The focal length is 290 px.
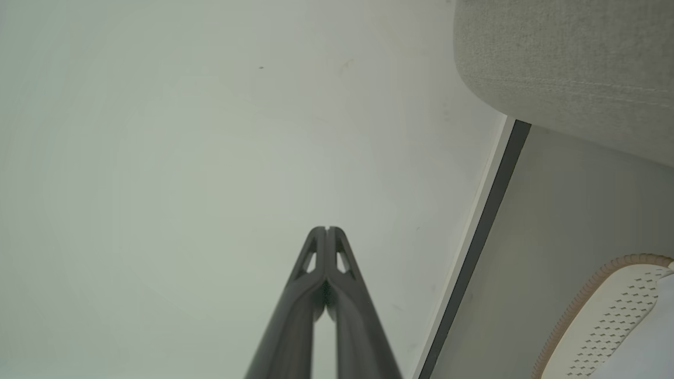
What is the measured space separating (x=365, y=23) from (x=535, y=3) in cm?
39.4

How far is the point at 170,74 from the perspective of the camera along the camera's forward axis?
563mm

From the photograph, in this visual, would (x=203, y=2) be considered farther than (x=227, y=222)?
No

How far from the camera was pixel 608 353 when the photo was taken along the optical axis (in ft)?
1.21

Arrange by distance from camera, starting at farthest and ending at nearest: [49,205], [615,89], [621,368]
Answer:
[49,205], [621,368], [615,89]

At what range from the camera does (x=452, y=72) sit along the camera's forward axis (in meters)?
0.60

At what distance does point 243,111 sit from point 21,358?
1.09 meters

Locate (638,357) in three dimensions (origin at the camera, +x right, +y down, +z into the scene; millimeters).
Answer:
(400, 220, 343)

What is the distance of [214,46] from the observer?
552 mm

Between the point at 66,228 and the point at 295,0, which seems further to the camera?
the point at 66,228

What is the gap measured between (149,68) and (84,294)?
0.64 m

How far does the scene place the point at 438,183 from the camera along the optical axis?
2.263 feet

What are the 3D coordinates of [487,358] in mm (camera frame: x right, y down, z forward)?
(394, 442, 706)

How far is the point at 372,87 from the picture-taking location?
0.60m

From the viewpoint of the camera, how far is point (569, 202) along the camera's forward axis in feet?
1.79

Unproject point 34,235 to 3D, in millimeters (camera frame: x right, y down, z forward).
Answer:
(-751, 110, 653)

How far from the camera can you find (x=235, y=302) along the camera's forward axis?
2.546 ft

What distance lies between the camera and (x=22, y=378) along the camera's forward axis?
2.687 ft

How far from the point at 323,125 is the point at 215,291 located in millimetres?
535

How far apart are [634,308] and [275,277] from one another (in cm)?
69.1

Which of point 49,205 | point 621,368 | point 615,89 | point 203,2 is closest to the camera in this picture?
point 615,89

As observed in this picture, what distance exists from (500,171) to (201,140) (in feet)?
2.22
